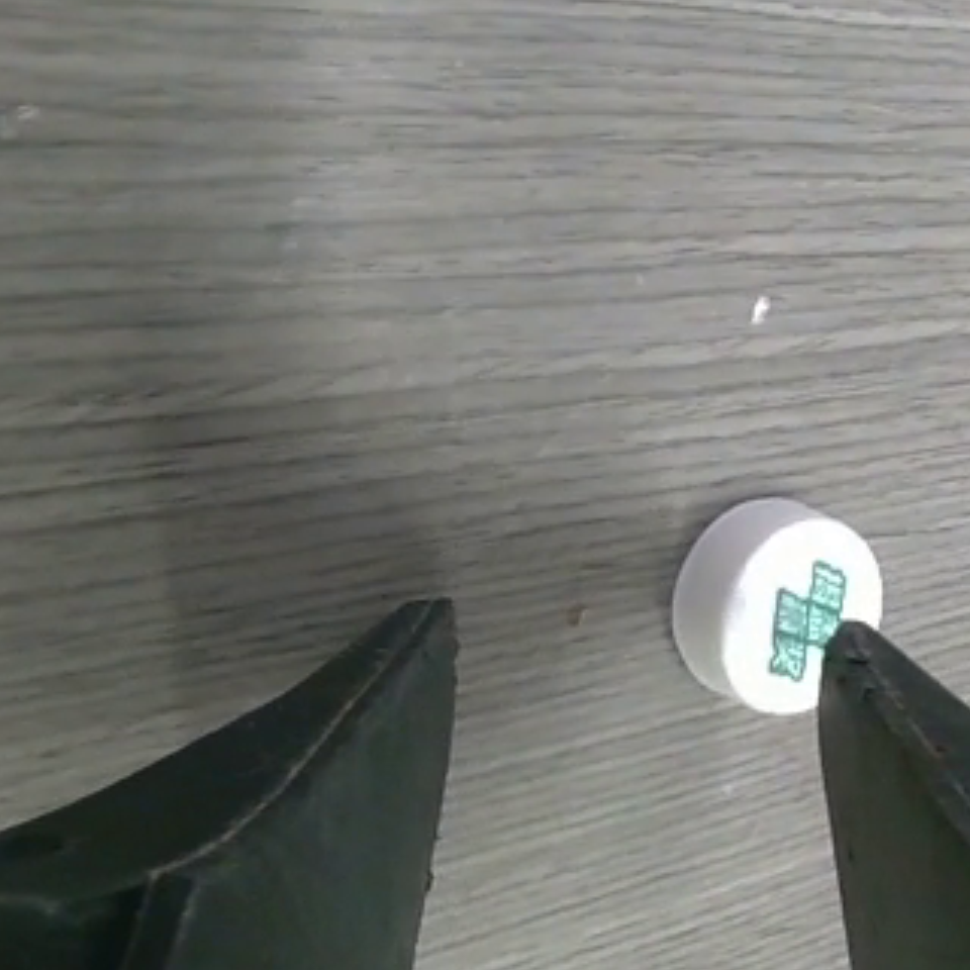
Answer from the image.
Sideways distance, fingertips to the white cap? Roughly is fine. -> Right 2 cm
